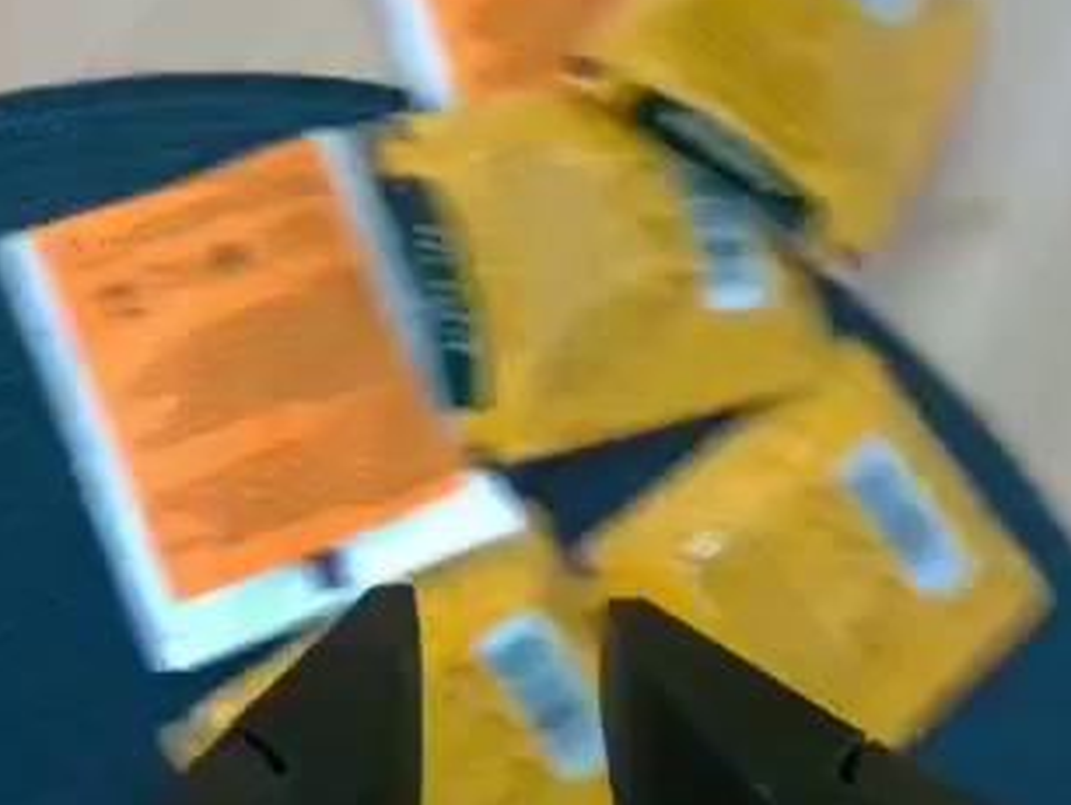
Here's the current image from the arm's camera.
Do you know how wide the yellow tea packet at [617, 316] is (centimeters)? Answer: 6.7 centimetres
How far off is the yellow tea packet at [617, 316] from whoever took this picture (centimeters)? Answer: 20.5 centimetres
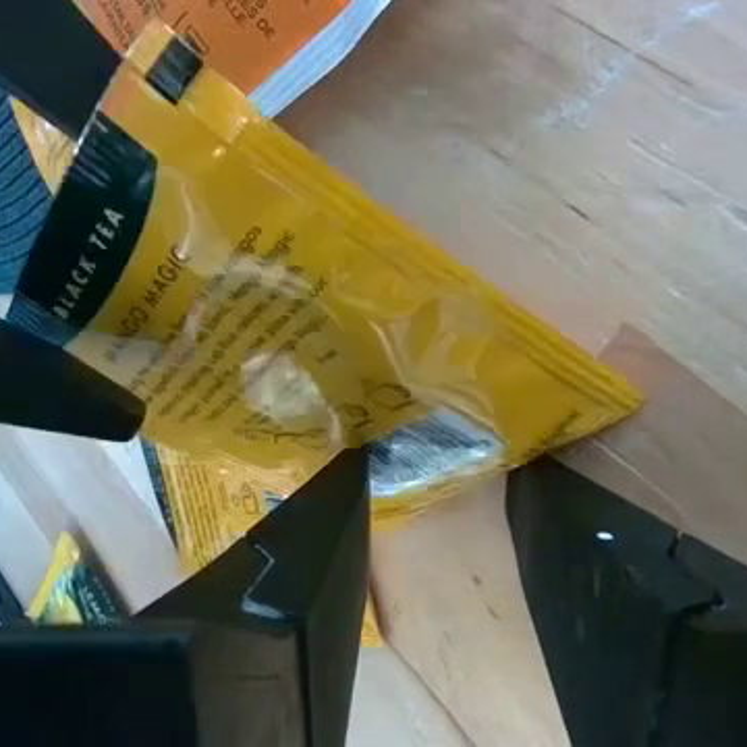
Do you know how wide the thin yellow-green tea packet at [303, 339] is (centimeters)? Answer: 6.8 centimetres
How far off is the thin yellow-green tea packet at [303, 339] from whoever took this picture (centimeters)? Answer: 9.0 centimetres
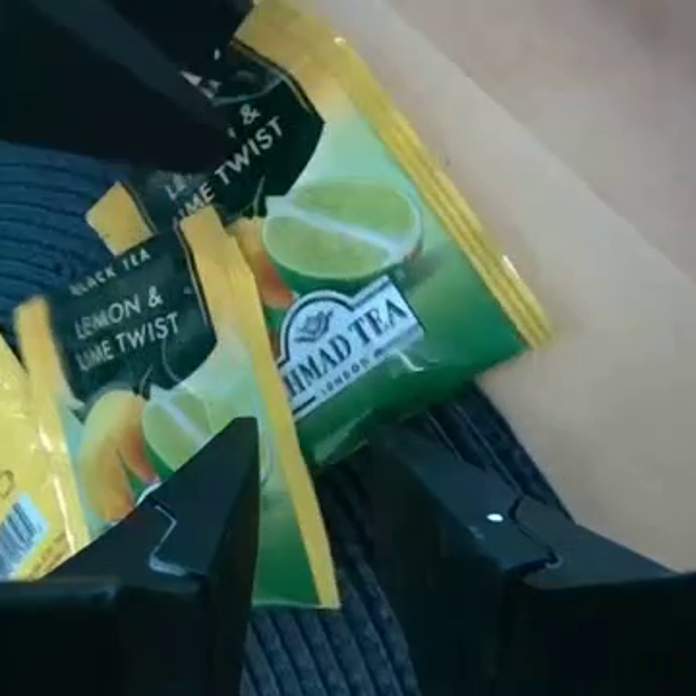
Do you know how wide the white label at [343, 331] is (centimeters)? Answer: 1.7 centimetres
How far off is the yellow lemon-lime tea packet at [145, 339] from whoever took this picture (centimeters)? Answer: 12.7 centimetres
